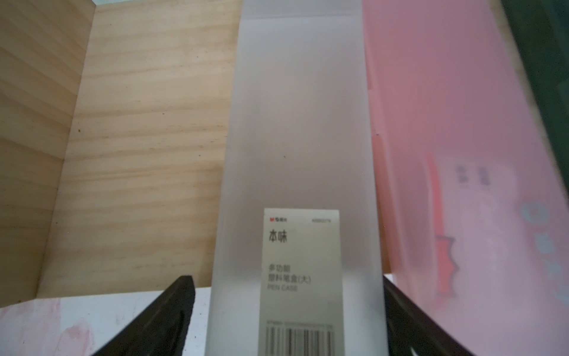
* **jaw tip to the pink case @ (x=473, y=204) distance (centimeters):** 9.6
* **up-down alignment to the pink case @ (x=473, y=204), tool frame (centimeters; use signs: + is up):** 3.5
